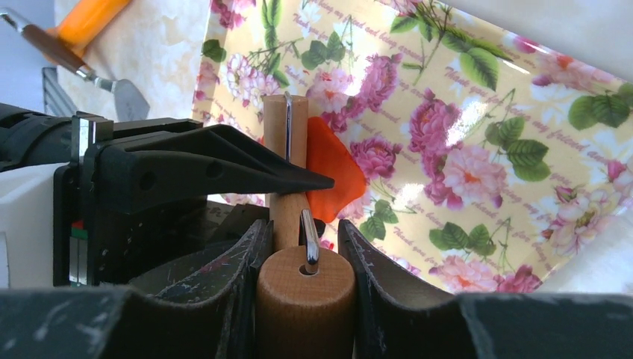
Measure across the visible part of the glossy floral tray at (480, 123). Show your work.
True size ≈ 30.5 cm
Edges: (204, 45), (611, 217)
Apparent size = sqrt((611 - 204)^2 + (217 - 45)^2) = 442 px
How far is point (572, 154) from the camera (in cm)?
15.4
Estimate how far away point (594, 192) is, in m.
0.153
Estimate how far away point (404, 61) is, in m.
0.190
